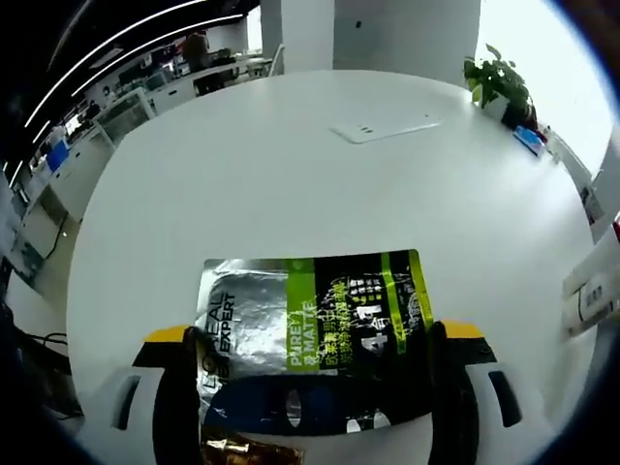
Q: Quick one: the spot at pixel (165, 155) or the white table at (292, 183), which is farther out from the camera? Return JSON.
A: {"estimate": "spot at pixel (165, 155)"}
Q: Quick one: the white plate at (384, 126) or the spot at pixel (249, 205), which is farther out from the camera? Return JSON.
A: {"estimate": "white plate at (384, 126)"}
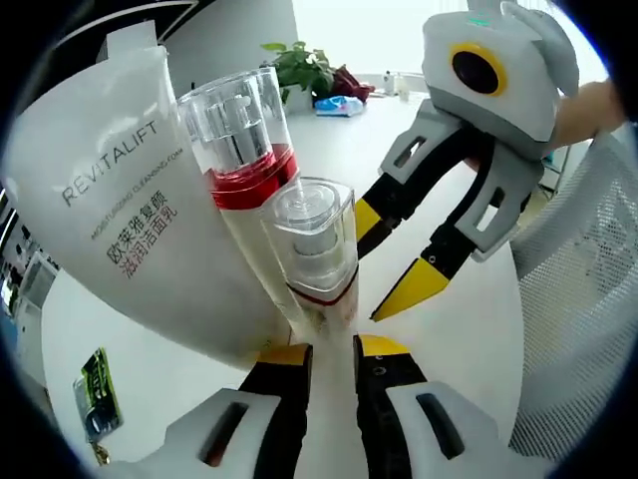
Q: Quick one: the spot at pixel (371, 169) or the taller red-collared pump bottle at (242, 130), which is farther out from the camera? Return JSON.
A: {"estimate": "spot at pixel (371, 169)"}
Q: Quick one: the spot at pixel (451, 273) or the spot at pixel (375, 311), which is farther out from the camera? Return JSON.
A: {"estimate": "spot at pixel (375, 311)"}
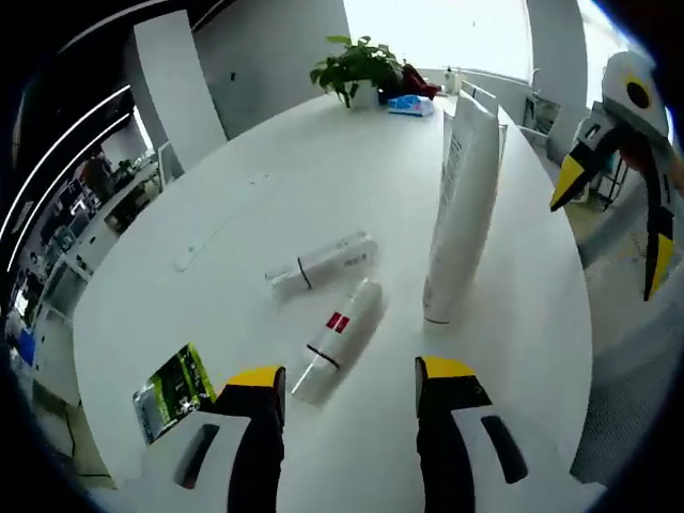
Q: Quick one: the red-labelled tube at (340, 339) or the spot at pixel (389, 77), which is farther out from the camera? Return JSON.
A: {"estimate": "spot at pixel (389, 77)"}
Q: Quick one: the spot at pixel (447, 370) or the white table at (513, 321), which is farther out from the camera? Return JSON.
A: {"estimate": "white table at (513, 321)"}
